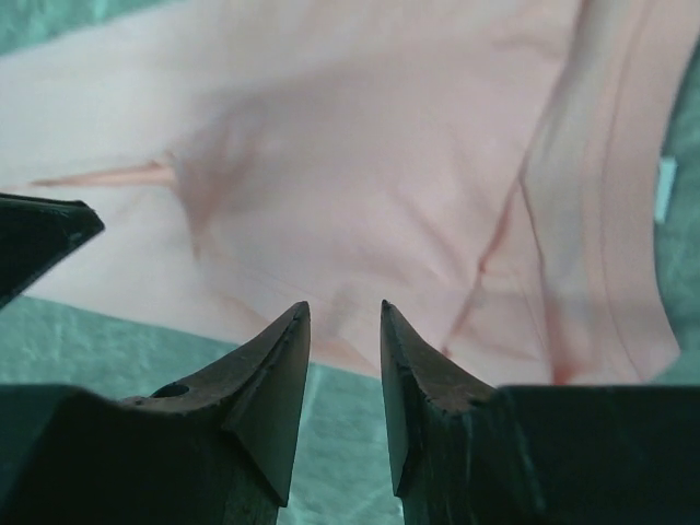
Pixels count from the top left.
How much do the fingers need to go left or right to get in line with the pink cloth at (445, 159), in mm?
Around 48 millimeters to the right.
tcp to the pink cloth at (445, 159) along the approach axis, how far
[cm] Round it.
That'd be 9 centimeters.
